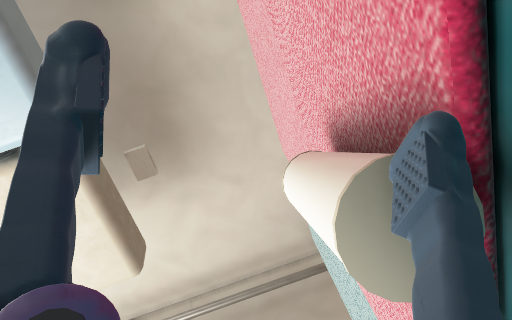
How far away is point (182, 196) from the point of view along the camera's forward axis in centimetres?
266.5

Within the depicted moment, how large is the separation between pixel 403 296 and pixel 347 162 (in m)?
0.078

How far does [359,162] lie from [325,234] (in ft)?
0.144

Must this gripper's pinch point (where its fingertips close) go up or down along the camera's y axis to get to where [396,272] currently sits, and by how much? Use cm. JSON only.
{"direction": "down", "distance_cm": 7.1}

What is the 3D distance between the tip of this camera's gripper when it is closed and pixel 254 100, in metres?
2.365

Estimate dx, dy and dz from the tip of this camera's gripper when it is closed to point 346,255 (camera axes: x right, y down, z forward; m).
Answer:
(0.040, 0.064, 0.050)

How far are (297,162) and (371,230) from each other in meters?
0.216

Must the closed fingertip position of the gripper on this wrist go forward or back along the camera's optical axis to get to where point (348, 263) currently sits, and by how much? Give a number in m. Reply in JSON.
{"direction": "forward", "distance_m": 0.050}

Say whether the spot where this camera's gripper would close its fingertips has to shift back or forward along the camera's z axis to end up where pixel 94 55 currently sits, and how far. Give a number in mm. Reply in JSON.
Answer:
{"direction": "back", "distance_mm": 25}

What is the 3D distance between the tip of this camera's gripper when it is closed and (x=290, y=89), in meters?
0.495

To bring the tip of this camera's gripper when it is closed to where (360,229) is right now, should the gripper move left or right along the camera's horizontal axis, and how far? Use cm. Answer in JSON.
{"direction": "right", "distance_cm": 4.5}

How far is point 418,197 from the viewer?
10.9 centimetres

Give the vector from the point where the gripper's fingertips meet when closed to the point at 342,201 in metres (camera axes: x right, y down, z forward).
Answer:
(0.038, 0.038, 0.050)

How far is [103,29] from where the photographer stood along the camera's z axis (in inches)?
85.76

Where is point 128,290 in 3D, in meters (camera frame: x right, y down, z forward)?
(-0.940, 0.962, 2.907)

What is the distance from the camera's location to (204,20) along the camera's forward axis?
7.347 ft

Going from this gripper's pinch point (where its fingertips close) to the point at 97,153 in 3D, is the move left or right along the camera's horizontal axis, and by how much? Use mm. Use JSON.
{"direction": "left", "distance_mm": 43}

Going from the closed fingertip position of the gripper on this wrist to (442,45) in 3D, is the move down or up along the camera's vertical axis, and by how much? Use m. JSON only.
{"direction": "up", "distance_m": 0.031}

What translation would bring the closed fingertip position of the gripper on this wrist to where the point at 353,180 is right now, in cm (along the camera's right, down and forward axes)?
(4.3, 2.9, 5.0)

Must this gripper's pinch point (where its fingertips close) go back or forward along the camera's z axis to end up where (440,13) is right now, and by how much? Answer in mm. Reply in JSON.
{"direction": "forward", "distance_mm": 32}
